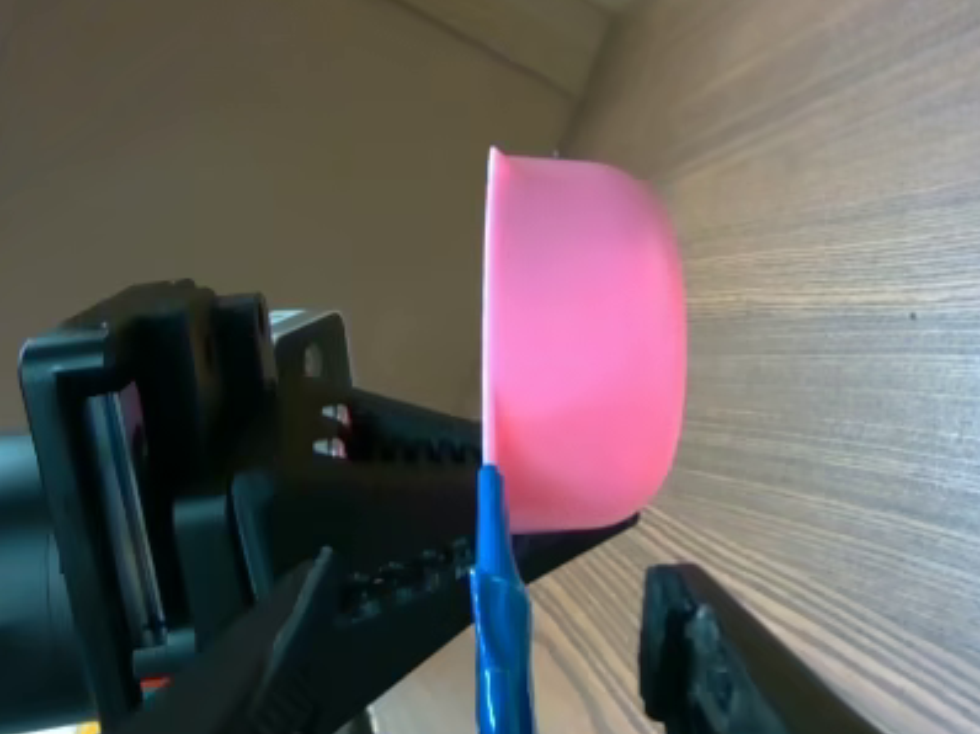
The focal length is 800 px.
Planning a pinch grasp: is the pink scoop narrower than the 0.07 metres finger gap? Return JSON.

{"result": true}

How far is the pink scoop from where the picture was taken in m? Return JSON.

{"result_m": 0.13}

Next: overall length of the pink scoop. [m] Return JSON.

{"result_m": 0.06}

